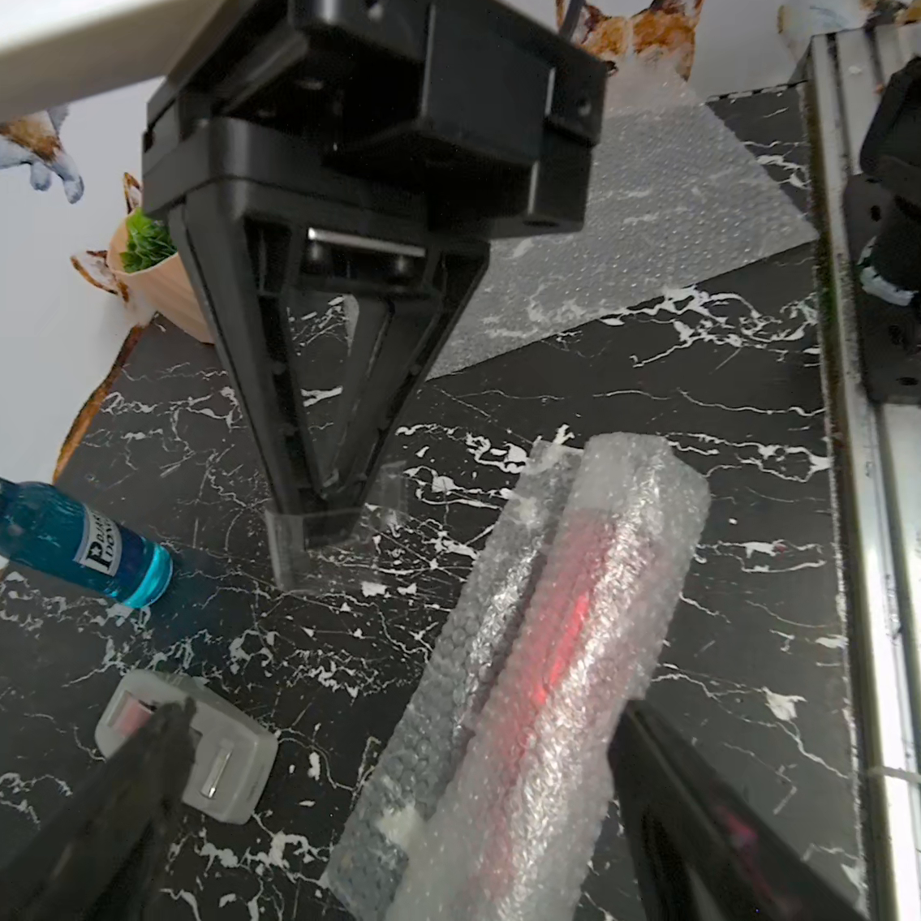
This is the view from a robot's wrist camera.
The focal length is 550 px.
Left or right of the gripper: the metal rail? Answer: Right
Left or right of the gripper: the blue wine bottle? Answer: Left
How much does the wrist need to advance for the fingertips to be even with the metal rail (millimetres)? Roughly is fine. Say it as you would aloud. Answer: One hundred ninety millimetres
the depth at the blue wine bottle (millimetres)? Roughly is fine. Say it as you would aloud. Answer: Three hundred seventy-six millimetres
